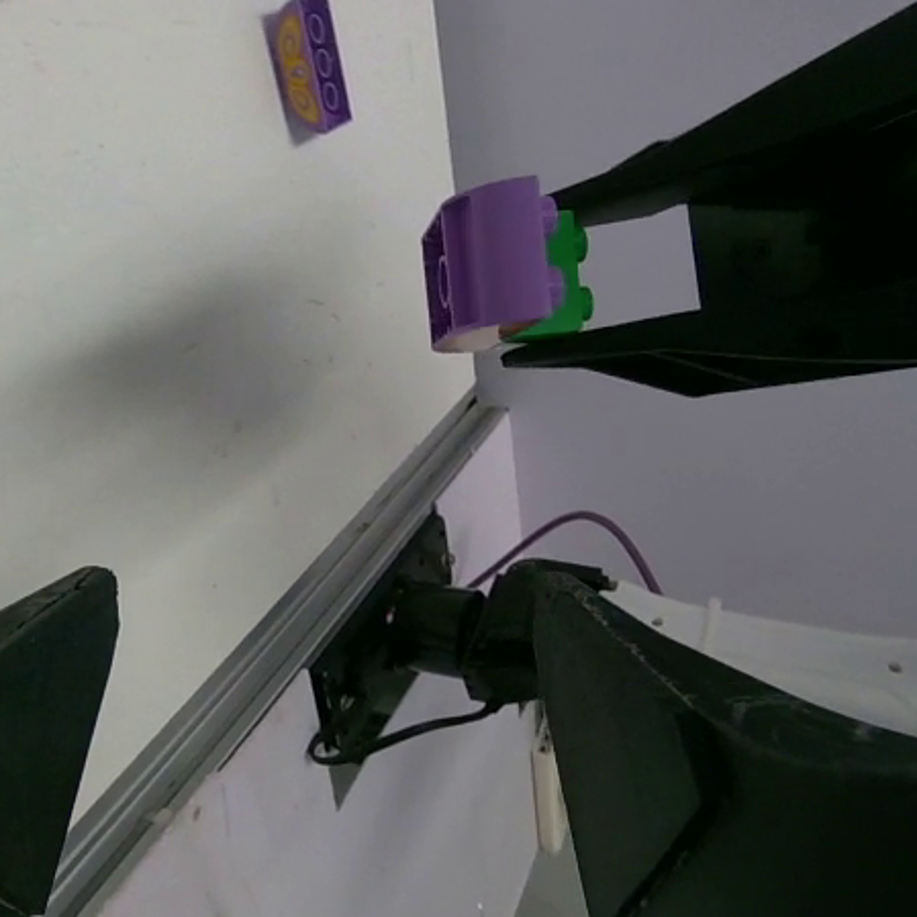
**Question:** Asked which side of the green lego near <566, 246> the purple lego near <309, 62> is on, which answer would be a lie, right or left?
**Answer:** right

**Question:** If someone behind the camera can't find the green lego near <566, 246>, should I say check to the right or left of the purple lego near <309, 62>?
**Answer:** right

**Question:** Cutting away the image from the top down, is the purple lego near <309, 62> gone before the green lego near <566, 246>?
**Answer:** yes

